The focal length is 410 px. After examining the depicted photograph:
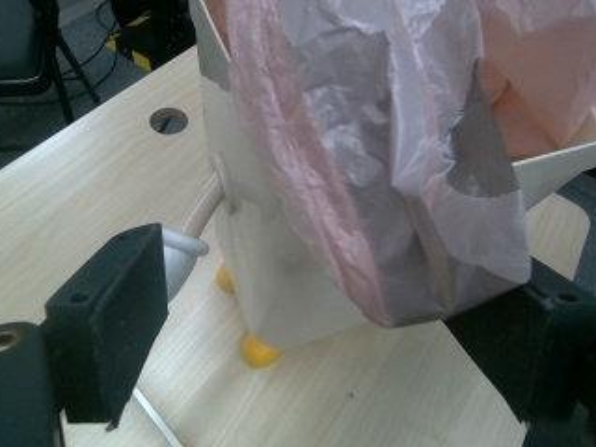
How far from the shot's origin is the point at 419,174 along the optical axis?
6.7 cm

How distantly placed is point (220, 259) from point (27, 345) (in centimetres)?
36.9

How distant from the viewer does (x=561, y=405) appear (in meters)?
0.07

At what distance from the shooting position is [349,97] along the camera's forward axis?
7.0cm

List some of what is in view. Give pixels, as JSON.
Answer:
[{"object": "bag", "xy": [390, 177]}]

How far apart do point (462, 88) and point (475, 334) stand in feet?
0.16

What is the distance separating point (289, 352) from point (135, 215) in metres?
0.22

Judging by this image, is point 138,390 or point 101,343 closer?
point 101,343

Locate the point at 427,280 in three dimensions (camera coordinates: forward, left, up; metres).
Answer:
(0.073, -0.023, -0.010)

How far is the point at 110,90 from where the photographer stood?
1.42 metres

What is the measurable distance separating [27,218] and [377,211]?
455 mm

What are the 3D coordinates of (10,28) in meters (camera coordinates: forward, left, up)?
(0.889, 0.677, 0.459)

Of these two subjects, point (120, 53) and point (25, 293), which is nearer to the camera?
point (25, 293)

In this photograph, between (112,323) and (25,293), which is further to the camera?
(25,293)

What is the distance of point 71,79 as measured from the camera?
4.439 ft

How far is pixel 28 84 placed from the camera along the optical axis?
0.86 m

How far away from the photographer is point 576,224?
1.804 feet

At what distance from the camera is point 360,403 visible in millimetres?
379
